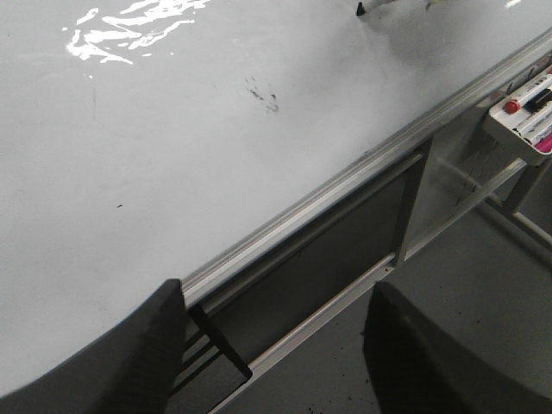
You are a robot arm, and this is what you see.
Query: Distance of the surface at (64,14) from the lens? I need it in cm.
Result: about 22.1 centimetres
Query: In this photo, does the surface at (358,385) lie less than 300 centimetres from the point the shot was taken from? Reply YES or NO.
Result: YES
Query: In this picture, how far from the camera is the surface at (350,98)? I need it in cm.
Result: about 31.3 centimetres
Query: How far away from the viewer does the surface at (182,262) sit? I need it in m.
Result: about 0.288 metres
